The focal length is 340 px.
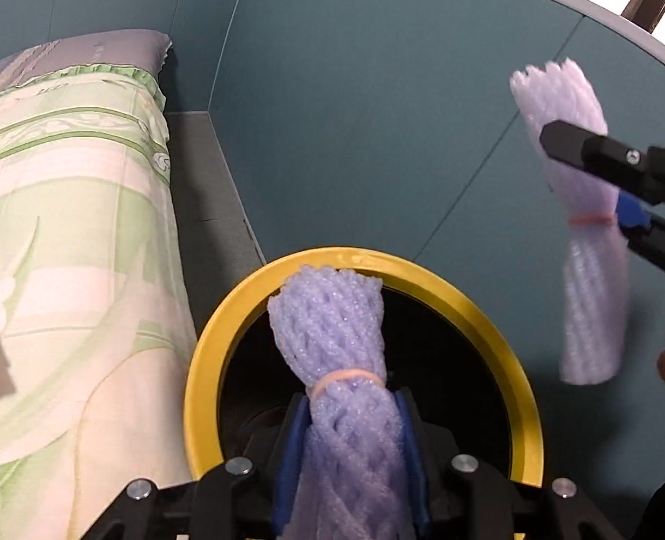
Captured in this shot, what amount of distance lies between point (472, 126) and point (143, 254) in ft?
1.268

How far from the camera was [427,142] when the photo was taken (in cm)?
43.0

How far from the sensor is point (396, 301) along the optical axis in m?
0.299

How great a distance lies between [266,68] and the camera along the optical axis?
0.877 m

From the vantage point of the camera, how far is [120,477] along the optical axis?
5.34 inches

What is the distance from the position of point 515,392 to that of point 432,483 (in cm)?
23.2

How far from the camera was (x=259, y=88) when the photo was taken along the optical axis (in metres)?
0.933

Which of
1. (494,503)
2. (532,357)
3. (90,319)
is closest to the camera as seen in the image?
(494,503)

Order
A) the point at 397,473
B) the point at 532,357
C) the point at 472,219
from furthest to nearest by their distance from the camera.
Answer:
the point at 472,219
the point at 532,357
the point at 397,473

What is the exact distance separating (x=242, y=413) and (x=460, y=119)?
40.3cm

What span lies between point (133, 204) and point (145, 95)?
1.141ft

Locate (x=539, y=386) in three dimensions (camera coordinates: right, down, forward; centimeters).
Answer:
(23.8, 12.6, 31.4)

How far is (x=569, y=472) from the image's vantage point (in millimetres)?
268

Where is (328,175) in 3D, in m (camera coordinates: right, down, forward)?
(-0.009, -0.189, 0.649)

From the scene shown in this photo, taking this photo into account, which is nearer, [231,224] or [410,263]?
[410,263]

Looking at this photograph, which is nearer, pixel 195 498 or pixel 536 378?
pixel 195 498

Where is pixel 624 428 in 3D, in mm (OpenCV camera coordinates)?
(304, 150, 218)

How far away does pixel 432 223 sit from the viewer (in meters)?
0.440

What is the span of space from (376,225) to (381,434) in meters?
0.474

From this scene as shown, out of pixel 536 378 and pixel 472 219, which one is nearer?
pixel 536 378

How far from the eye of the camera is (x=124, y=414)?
0.162 m

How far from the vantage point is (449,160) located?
1.315ft

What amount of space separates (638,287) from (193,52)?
5.779ft
